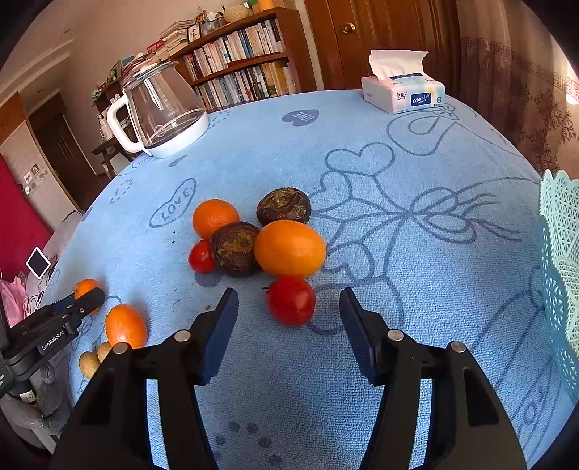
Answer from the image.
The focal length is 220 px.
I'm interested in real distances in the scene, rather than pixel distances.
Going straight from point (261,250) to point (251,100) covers one hundred thirty-five centimetres.
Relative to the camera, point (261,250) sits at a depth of thirteen centimetres.
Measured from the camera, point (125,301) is seventeen centimetres away.
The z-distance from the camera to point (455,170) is seventeen centimetres.
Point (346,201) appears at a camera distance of eighteen centimetres.
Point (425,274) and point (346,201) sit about nine centimetres from each other.
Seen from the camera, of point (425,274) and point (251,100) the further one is point (251,100).
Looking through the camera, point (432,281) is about twelve centimetres away.
